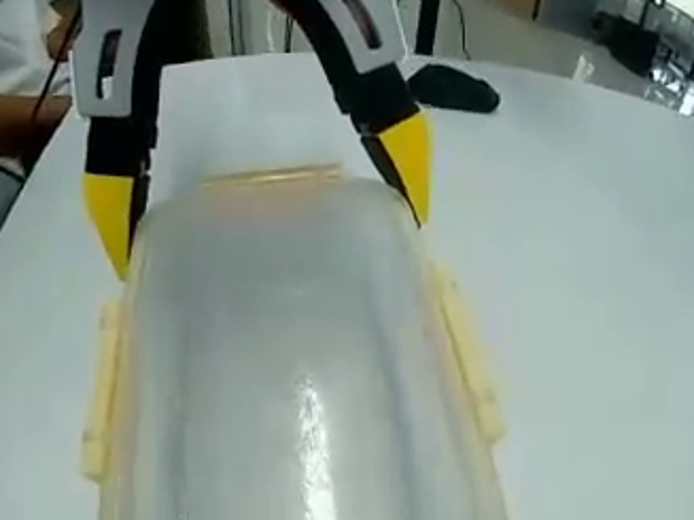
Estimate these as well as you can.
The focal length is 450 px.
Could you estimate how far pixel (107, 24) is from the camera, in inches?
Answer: approximately 5.1 inches
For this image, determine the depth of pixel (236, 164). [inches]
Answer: approximately 13.9 inches
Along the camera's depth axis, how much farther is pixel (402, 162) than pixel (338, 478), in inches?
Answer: approximately 2.7 inches
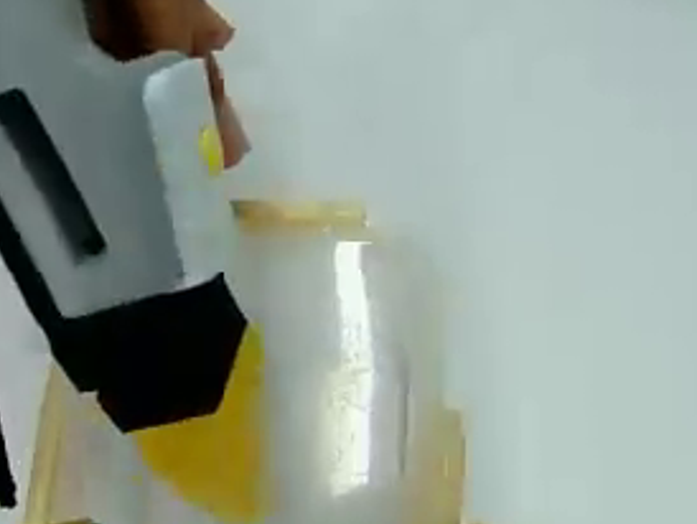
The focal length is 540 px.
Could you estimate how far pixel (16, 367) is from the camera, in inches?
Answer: approximately 8.5 inches
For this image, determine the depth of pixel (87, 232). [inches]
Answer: approximately 2.5 inches
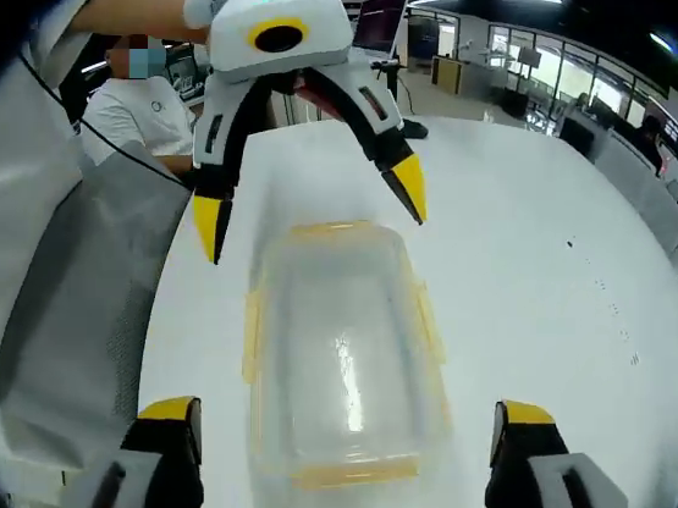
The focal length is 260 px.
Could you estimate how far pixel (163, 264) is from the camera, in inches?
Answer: approximately 12.5 inches
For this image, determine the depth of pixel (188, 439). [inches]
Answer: approximately 2.4 inches
